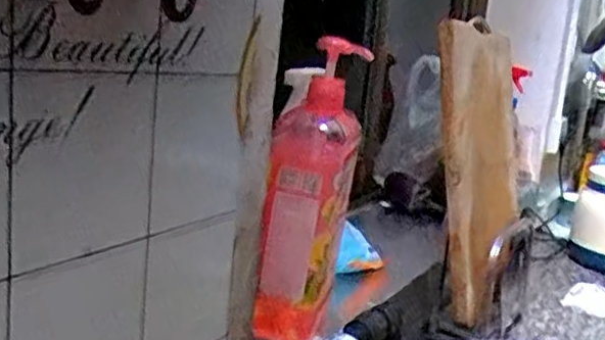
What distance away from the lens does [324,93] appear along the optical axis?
0.62 m

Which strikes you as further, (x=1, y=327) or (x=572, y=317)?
(x=572, y=317)

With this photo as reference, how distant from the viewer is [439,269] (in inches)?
35.36

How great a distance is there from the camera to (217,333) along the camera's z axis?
45.3 centimetres

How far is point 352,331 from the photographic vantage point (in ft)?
2.12

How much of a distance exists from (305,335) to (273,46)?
292 mm

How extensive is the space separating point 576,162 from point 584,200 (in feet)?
1.73

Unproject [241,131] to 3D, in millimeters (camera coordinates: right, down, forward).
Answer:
(-40, -26, 440)

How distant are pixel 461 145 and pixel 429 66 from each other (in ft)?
1.24

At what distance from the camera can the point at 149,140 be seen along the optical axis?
14.00 inches

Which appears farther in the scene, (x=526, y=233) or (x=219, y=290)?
(x=526, y=233)

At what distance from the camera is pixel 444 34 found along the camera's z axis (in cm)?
81.7

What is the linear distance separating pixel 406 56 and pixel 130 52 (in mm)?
1269

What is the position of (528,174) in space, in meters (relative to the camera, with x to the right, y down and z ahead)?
(0.509, 0.009, 1.492)

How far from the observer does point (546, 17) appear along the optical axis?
4.899 ft

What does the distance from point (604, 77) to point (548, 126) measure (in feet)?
1.57

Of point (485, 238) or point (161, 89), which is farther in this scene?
point (485, 238)

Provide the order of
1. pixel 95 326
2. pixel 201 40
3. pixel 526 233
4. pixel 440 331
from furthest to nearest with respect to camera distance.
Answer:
pixel 526 233, pixel 440 331, pixel 201 40, pixel 95 326

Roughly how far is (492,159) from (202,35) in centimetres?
65.7

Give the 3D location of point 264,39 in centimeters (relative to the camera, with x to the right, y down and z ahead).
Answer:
(-2.5, -8.6, 43.9)

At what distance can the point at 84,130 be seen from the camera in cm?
31.8

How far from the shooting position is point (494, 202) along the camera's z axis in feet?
3.16

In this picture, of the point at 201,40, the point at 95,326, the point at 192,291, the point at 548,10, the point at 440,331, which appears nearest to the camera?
the point at 95,326
